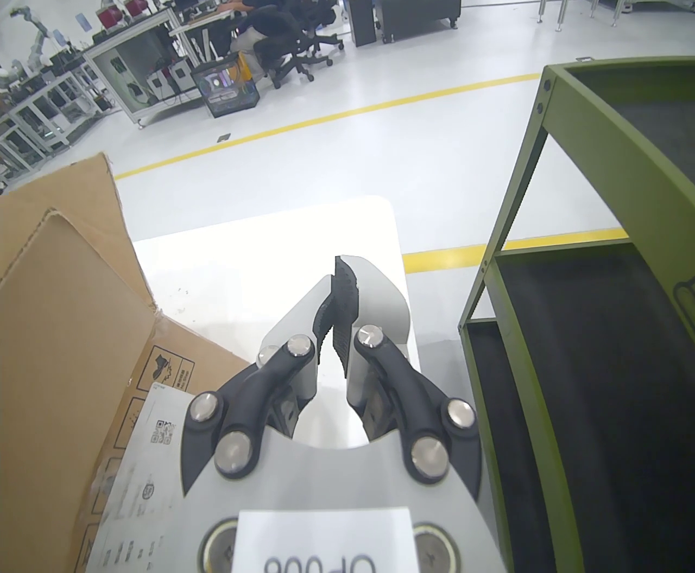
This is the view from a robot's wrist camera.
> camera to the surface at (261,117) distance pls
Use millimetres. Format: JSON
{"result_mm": 2275}
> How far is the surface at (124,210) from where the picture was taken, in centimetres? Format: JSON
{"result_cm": 198.9}
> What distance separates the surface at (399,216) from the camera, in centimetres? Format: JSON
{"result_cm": 124.8}
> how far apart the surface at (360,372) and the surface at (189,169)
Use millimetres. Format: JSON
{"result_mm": 2496}
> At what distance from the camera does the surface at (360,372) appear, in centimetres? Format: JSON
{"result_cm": 8.9}
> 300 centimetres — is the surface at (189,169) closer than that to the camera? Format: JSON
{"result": true}
